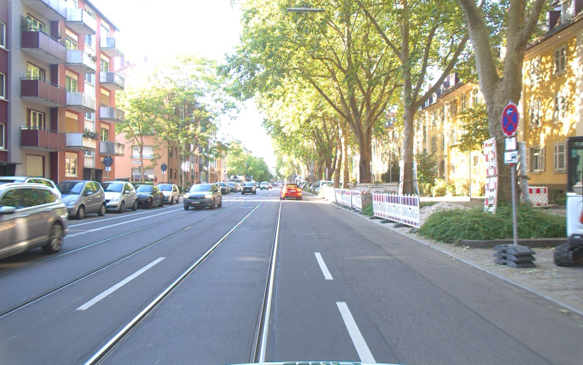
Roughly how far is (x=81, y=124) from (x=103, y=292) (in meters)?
33.4

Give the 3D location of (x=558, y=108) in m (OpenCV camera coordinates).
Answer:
(16.74, -4.33, 31.31)

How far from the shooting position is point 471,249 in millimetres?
11424

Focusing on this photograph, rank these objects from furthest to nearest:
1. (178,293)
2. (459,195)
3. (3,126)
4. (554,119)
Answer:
(459,195)
(554,119)
(3,126)
(178,293)

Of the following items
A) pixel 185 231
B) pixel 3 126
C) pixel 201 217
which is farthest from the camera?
pixel 3 126

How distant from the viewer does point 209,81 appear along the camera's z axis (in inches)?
2305

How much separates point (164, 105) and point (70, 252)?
48843 millimetres

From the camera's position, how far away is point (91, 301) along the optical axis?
6.31 meters

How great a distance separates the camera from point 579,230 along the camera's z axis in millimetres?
8673

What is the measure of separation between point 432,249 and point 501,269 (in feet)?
9.74

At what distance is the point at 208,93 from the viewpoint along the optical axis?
7196cm

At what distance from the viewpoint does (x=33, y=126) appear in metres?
30.9

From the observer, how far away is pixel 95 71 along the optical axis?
119 feet

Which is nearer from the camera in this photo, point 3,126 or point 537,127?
point 3,126

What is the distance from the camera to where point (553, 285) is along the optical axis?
7.50 metres

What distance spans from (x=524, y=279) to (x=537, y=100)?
2946 cm

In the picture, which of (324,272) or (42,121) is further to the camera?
(42,121)

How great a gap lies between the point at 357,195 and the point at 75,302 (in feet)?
69.5

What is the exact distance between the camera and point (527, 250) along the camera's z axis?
11168 millimetres

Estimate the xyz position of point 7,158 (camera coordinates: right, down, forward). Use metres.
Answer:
(-16.60, -1.16, 28.19)

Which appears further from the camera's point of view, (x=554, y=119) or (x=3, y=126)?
(x=554, y=119)

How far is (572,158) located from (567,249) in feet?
5.25

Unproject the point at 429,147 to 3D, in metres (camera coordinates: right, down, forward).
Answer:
(16.39, -3.69, 60.30)
